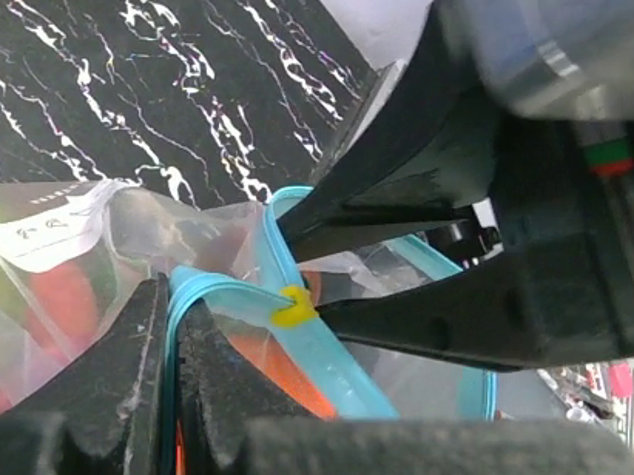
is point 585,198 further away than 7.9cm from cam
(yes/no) yes
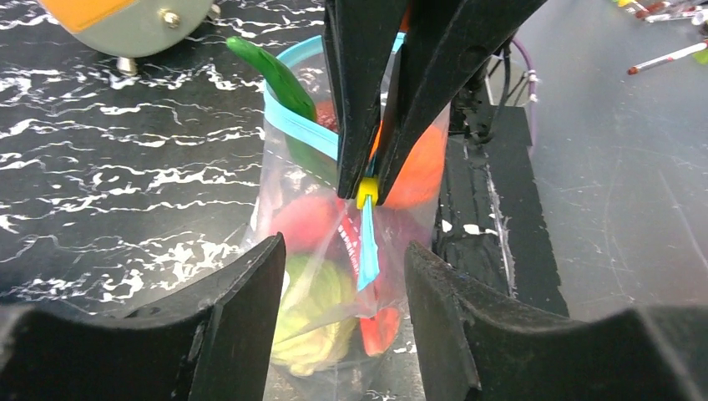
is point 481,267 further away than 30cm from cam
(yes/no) yes
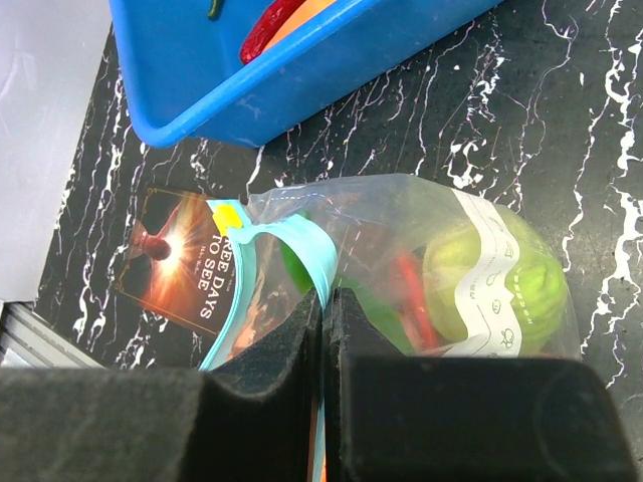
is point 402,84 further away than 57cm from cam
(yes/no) no
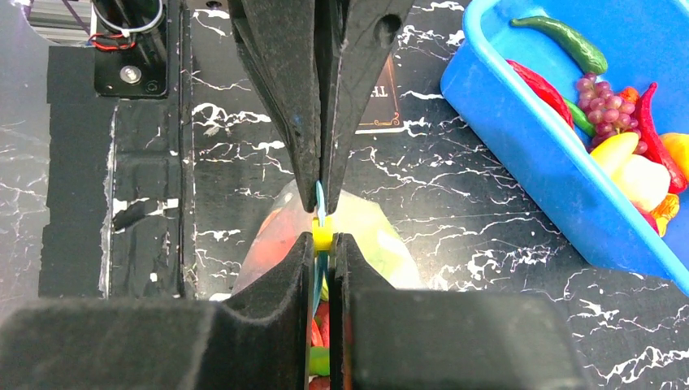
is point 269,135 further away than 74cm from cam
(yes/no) no
